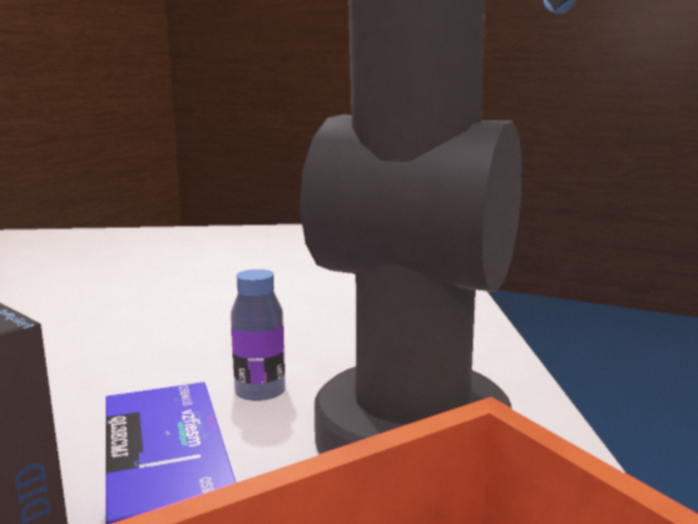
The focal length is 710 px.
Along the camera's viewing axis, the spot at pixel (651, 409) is 2.369 metres out.
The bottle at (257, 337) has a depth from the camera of 0.559 metres.
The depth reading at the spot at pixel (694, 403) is 2.408 metres.
